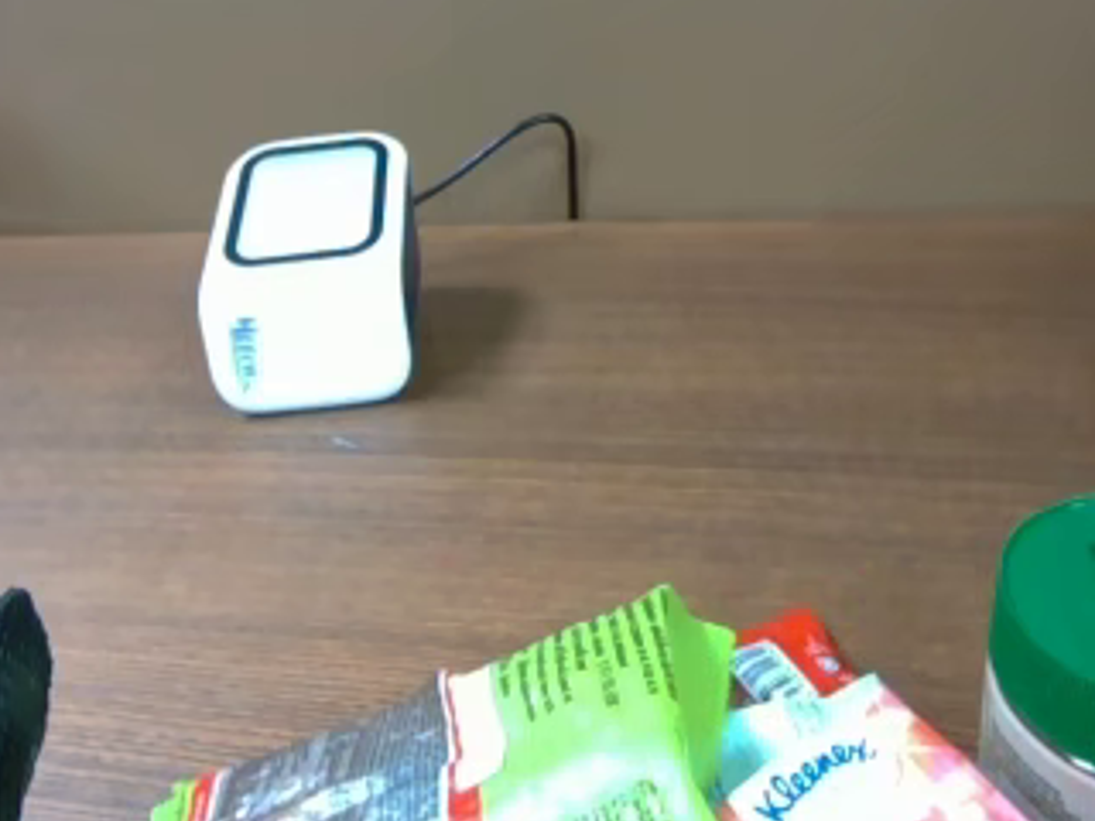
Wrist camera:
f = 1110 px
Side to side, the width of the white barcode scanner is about 0.093 meters.
